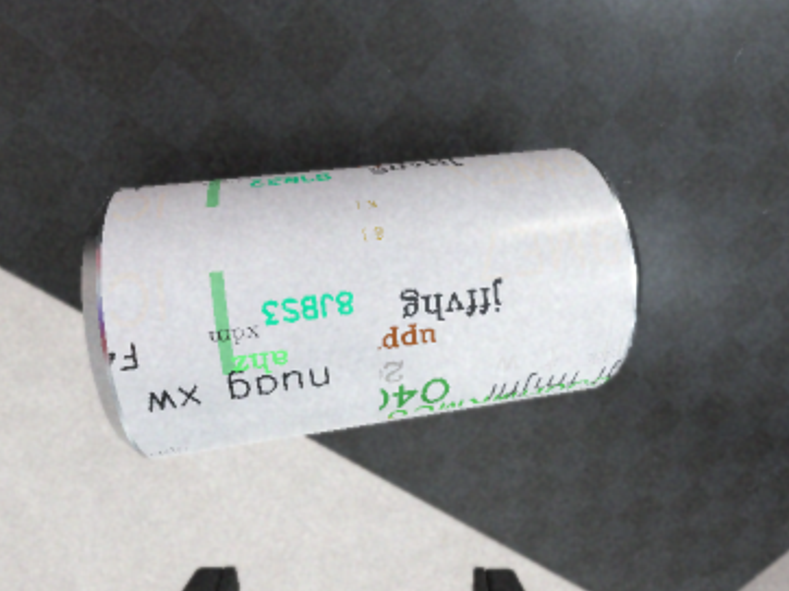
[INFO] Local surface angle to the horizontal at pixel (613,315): 7 degrees
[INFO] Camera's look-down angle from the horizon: 61 degrees
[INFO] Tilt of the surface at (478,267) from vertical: 57 degrees
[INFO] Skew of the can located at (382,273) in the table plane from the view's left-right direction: 2 degrees
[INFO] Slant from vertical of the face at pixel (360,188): 14 degrees
